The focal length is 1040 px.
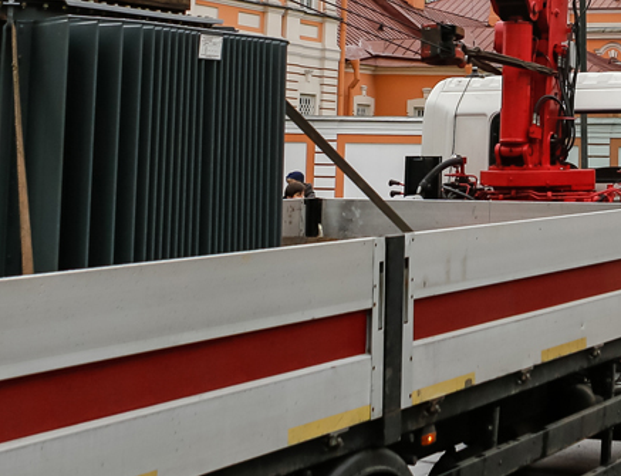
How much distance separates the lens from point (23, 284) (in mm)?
2037

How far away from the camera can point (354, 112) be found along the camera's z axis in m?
28.4

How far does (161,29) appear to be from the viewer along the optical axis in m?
3.15

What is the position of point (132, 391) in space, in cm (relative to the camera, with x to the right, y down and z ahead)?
(-39, 33, 229)

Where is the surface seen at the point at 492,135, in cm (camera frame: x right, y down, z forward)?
(146, -83, 839)

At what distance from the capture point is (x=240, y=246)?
3.62 m

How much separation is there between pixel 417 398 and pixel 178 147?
1070mm

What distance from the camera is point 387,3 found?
32.2 meters

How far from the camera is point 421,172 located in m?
8.27

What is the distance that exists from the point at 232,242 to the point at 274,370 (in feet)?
3.17

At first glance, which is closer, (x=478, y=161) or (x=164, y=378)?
(x=164, y=378)

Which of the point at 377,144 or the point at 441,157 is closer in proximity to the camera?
the point at 441,157

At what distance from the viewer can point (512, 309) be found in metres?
3.79

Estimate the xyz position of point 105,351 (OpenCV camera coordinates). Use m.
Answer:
(-0.43, 0.24, 2.21)

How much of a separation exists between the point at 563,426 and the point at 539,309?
70cm

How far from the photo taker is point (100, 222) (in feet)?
10.1

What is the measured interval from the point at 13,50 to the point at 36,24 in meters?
0.15

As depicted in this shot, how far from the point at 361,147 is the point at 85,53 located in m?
18.0

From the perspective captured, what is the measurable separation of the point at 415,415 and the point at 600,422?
69.6 inches

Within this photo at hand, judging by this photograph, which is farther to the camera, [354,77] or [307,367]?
[354,77]

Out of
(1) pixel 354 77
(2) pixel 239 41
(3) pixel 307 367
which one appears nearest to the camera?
(3) pixel 307 367

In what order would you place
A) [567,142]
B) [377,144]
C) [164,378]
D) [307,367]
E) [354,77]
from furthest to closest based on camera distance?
[354,77] → [377,144] → [567,142] → [307,367] → [164,378]

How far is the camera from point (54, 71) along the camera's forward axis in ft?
9.62
